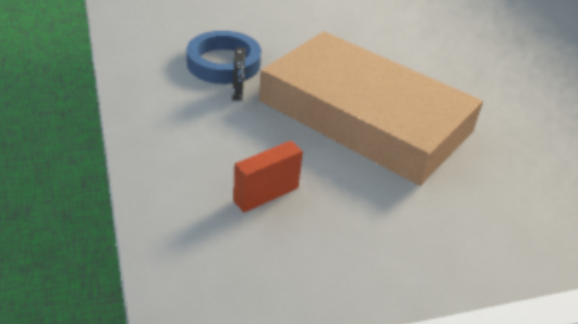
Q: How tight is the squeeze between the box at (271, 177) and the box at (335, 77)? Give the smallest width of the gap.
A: 3.7 inches
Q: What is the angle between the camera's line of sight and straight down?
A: 49 degrees
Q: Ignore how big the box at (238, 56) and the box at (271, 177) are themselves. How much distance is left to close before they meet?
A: 6.1 inches
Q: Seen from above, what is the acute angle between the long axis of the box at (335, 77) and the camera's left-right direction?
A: 38 degrees
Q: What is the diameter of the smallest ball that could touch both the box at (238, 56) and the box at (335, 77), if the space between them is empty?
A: 0.9 inches
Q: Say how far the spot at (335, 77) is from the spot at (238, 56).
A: 5.0 inches
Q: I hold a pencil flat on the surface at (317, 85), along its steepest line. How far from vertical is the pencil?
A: 89 degrees
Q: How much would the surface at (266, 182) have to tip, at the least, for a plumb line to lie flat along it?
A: 0 degrees
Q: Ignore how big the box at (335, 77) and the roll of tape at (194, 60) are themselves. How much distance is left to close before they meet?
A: 1.7 inches
